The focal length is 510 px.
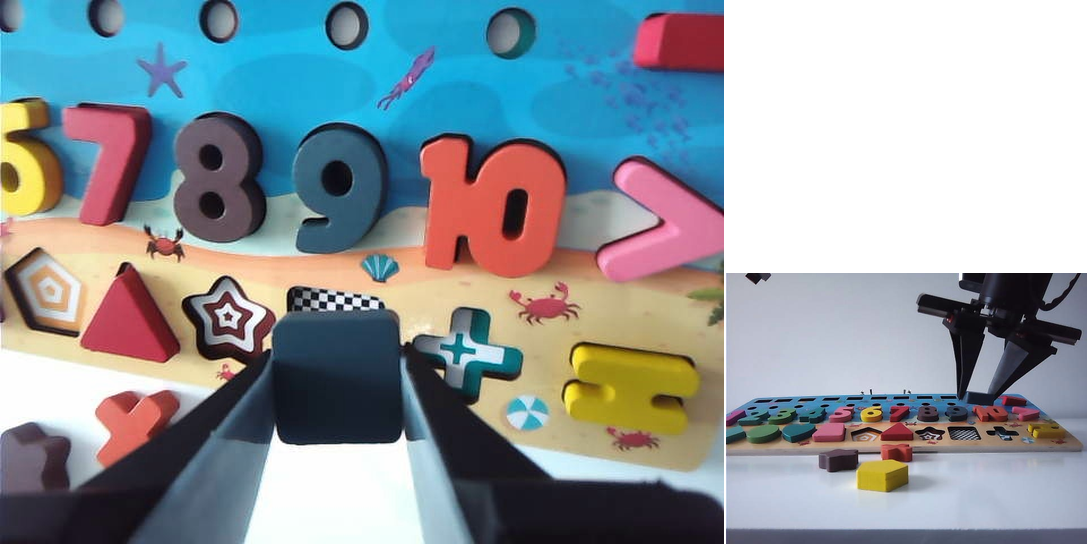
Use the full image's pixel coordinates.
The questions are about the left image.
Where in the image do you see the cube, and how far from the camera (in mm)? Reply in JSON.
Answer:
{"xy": [337, 376], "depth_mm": 113}

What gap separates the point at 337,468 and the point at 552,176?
5.45 inches

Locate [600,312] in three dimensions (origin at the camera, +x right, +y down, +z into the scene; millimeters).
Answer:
(75, 14, 167)

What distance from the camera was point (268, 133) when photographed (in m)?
0.17

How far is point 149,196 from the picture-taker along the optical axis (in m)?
0.19

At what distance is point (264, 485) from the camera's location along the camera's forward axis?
0.706 ft

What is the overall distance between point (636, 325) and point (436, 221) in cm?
7.3

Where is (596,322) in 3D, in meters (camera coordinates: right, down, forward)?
(0.075, 0.017, 0.169)

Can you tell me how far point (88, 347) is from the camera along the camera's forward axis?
208mm

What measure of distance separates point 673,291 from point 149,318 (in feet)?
0.60

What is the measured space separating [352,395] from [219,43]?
0.12 m

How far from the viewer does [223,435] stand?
8.0 centimetres

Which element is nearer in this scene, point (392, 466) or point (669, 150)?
point (669, 150)

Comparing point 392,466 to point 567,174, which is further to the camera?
point 392,466

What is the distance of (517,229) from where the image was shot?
0.16 meters

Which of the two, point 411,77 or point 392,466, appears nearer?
point 411,77

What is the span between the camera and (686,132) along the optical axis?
146 millimetres

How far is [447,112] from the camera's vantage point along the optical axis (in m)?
0.16
